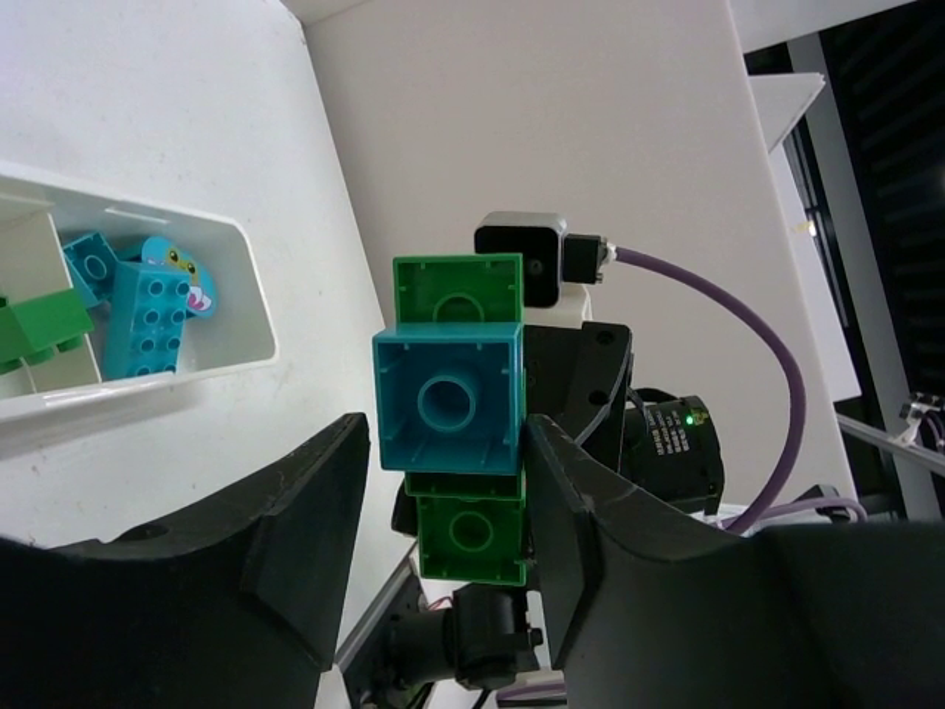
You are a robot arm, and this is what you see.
If a person nudged the white tray seen at 45,206 into line with the gripper, toward which side of the image would they nudge it?
Answer:
right
Taking the white tray seen at 45,206 as the fixed target, in which direction, right or left, must the green brick seen at 437,288 travel within the frame?
Answer:
left
Moving the green brick seen at 437,288 so it sits at the white tray seen at 45,206: farther from the camera, or closer to the camera?
Answer:
farther
